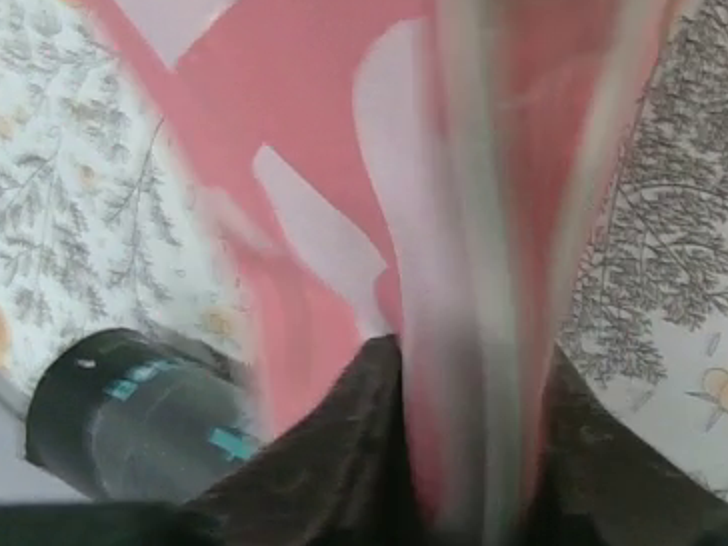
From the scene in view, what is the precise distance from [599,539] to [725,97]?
6.94 inches

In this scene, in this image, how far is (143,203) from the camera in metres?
0.39

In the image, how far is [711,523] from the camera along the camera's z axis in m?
0.07

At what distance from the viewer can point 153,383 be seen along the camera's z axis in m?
0.34

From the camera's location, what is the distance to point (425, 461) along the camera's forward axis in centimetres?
9.5

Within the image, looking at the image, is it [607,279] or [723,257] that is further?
[607,279]

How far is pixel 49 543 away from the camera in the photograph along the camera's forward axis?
3.7 centimetres

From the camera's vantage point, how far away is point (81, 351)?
0.36 m

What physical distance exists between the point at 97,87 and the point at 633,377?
0.26 m

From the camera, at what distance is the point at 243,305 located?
1.182 feet

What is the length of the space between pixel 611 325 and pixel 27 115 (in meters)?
0.30

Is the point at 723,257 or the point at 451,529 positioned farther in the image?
the point at 723,257

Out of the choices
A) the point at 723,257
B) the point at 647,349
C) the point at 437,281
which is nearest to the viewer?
the point at 437,281

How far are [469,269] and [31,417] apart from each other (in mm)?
307

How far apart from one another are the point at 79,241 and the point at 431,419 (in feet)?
1.19

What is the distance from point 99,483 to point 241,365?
0.231 ft

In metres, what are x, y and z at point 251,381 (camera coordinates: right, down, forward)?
(-0.046, 0.045, 0.370)

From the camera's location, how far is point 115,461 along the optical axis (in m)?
0.33

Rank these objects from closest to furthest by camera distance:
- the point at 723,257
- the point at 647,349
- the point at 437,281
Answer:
the point at 437,281 → the point at 723,257 → the point at 647,349

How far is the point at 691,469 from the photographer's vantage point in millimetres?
248

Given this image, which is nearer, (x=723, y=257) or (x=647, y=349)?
(x=723, y=257)

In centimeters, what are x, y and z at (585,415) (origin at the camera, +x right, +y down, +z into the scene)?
(2.8, 1.8, 10.6)

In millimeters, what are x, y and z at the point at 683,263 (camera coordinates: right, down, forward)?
(90, -3, 233)
